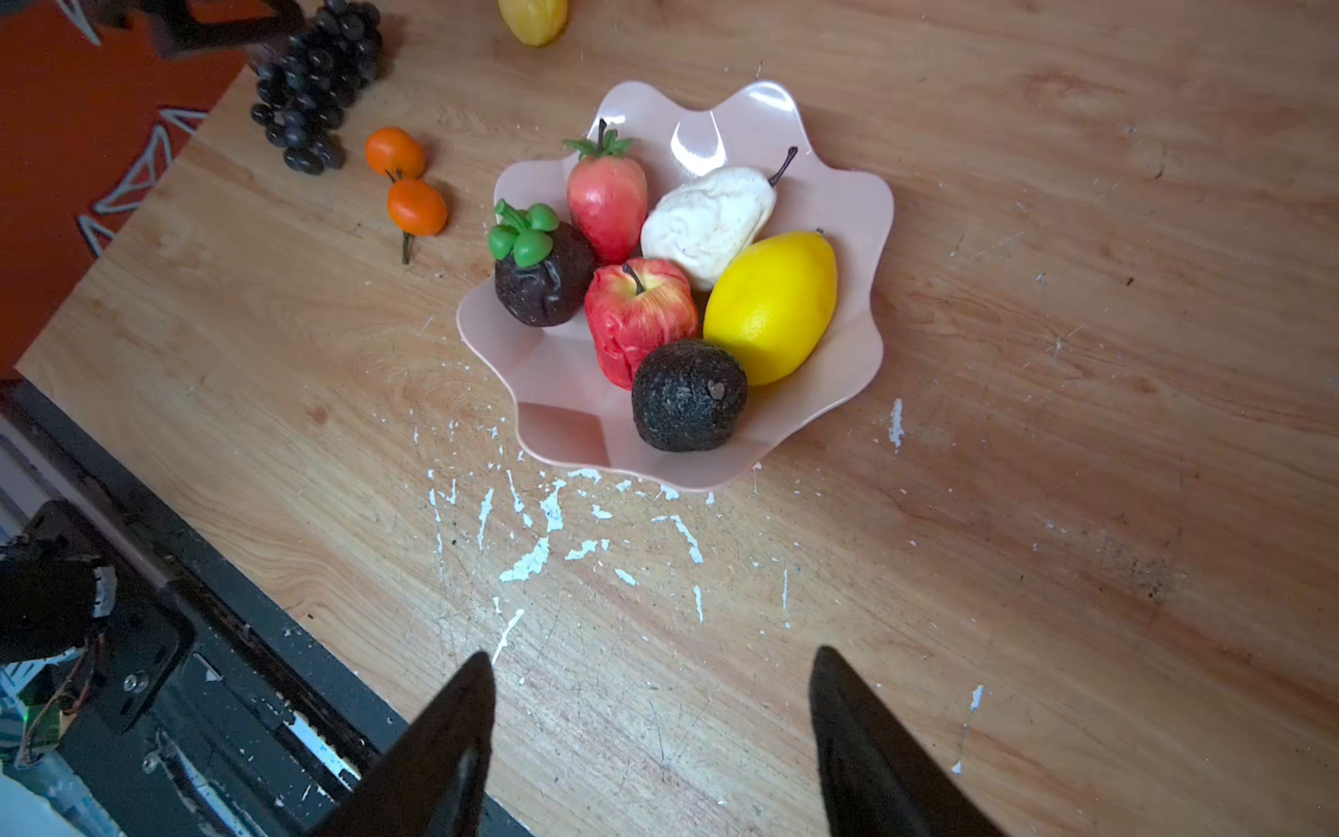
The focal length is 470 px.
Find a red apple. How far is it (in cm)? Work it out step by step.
Location: (637, 314)
Edges: (592, 334), (696, 306)
Size in the image = sqrt((696 - 592)**2 + (334 - 306)**2) = 108 px
True size ~ 6.1 cm
Distance = focal length * true size / size in the image = 470 * 6.1 / 108 = 26.5 cm
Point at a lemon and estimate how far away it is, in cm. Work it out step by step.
Location: (773, 303)
Edges: (734, 258), (820, 341)
Size in the image = sqrt((820 - 734)**2 + (341 - 258)**2) = 120 px
True size ~ 6.2 cm
Distance = focal length * true size / size in the image = 470 * 6.2 / 120 = 24.3 cm
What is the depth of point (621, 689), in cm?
27.6
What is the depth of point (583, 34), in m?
0.43
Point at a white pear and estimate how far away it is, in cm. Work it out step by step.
Location: (706, 220)
Edges: (694, 180), (757, 233)
Size in the image = sqrt((757 - 694)**2 + (233 - 180)**2) = 82 px
True size ~ 4.7 cm
Distance = focal length * true size / size in the image = 470 * 4.7 / 82 = 26.9 cm
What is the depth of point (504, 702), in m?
0.29
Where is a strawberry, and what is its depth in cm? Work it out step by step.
Location: (607, 198)
Edges: (567, 197), (647, 185)
Size in the image = sqrt((647 - 567)**2 + (197 - 185)**2) = 81 px
True size ~ 4.9 cm
Distance = focal length * true size / size in the image = 470 * 4.9 / 81 = 28.4 cm
